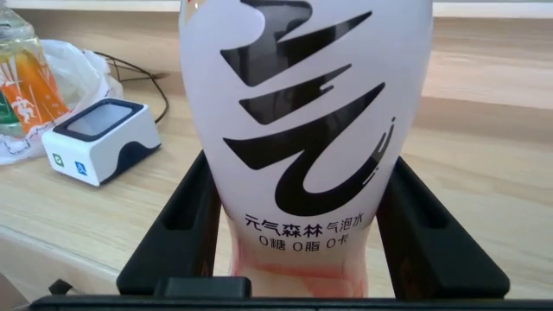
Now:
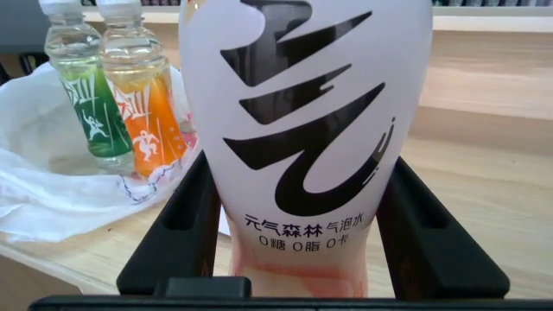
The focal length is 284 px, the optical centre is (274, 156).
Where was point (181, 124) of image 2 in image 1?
[69, 96]
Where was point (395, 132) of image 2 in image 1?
on the gripper
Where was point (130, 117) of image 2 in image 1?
[4, 84]
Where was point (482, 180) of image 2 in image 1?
hidden
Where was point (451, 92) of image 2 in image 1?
hidden
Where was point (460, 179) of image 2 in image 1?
hidden
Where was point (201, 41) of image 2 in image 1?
on the gripper
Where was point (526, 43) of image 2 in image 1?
hidden
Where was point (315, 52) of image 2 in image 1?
on the gripper
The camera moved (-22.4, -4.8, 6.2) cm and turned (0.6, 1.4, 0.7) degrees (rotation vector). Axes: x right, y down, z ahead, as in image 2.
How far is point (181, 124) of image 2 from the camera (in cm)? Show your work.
In image 1: (69, 96)
Lens distortion: small
Corrected for the turn = (69, 96) rotated by (-0.6, -1.4, -0.7) degrees = (58, 101)
Parallax in x = 58 − 181 = -123 px
Pixels from centre = 58 − 274 = -216 px
Depth = (focal length × move right − pixels from centre × move ahead) / parallax = (284 × (-22.4) − (-216) × 6.2) / (-123) = (-6361.6 − (-1339.2)) / (-123) = -5022.4 / (-123) = 40.8 cm
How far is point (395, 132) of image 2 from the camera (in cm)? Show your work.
In image 1: it moves with the camera, so can't triangulate
Estimated depth ≈ 7.5 cm
